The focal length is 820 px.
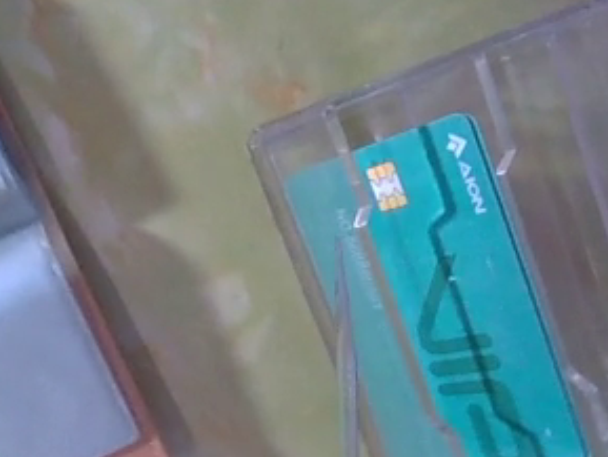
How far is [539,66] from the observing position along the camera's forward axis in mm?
222

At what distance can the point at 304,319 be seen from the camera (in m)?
0.224

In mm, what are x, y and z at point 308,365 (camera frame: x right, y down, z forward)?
(1, 38, 225)

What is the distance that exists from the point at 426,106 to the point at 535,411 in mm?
83

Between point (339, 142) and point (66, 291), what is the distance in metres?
0.080

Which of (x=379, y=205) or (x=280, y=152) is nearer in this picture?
(x=379, y=205)

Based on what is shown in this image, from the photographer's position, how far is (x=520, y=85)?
22.2 cm

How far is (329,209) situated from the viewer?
20.5 cm

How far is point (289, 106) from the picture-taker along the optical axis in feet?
0.722

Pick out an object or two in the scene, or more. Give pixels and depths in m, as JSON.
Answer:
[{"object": "thin credit card", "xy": [350, 420], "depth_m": 0.226}, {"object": "teal credit card", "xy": [472, 302], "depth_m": 0.186}]

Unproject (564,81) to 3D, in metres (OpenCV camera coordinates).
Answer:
(0.071, -0.040, 0.223)

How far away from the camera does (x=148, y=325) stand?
222mm

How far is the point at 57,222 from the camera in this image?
21.8 cm

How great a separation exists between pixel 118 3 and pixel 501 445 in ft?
0.480

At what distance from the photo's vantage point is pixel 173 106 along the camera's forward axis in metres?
0.218

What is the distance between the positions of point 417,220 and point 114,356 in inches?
3.41
